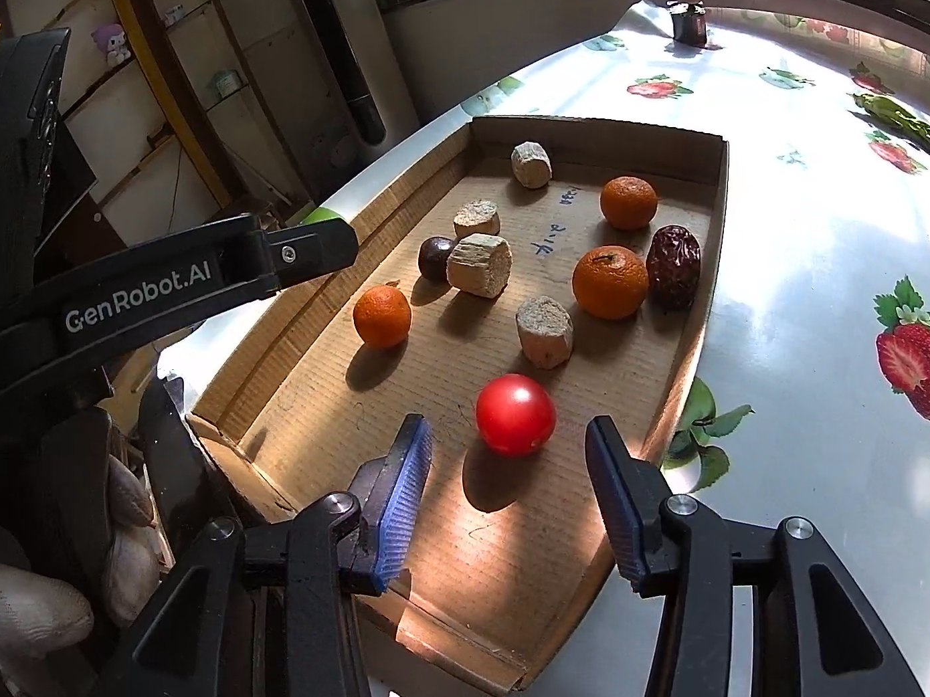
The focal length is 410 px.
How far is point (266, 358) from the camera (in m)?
0.208
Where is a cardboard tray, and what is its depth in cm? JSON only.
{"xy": [510, 557], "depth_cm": 13.4}
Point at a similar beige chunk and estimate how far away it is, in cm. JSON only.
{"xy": [546, 334], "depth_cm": 16.7}
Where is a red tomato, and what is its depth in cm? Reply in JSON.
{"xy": [513, 406], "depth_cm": 14.5}
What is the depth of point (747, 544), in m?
0.062
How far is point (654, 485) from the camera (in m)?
0.081
